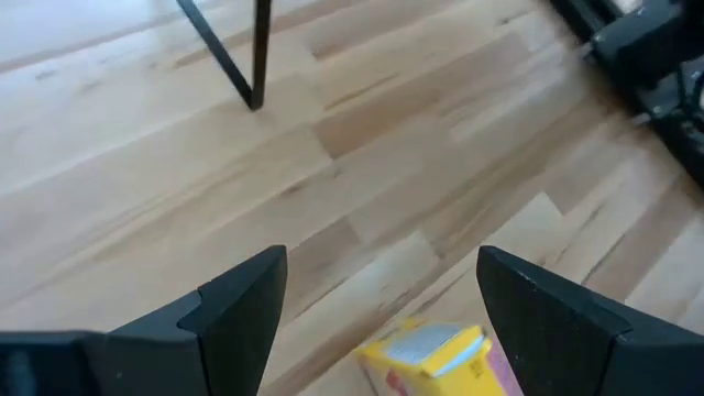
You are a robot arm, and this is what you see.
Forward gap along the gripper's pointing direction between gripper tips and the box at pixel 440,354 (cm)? 3.3 cm
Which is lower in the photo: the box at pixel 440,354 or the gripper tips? the box at pixel 440,354
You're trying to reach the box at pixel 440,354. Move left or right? right
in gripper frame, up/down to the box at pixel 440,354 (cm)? down: 6.7 cm
